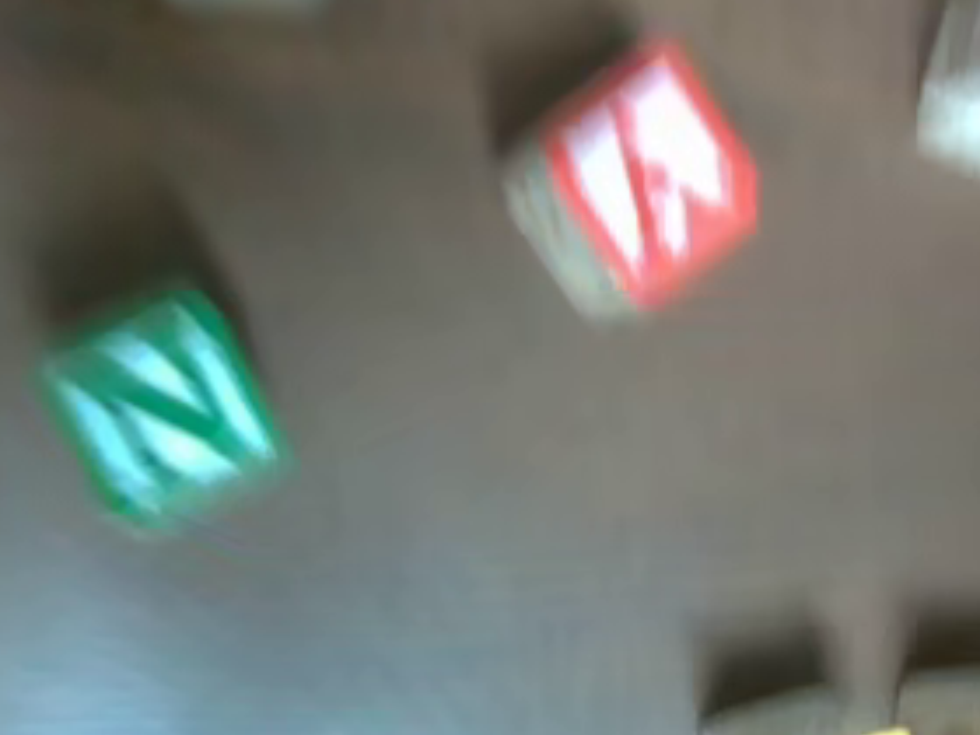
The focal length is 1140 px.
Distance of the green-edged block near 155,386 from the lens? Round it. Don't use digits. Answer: eighteen centimetres
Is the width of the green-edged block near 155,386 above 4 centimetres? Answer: nope
